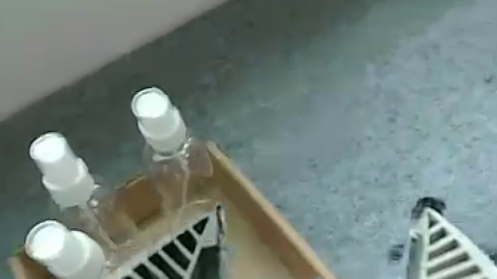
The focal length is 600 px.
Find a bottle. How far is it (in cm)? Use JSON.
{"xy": [177, 158], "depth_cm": 34.4}
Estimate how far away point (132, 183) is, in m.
0.401
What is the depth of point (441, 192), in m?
0.414
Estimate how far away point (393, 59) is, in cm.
50.2
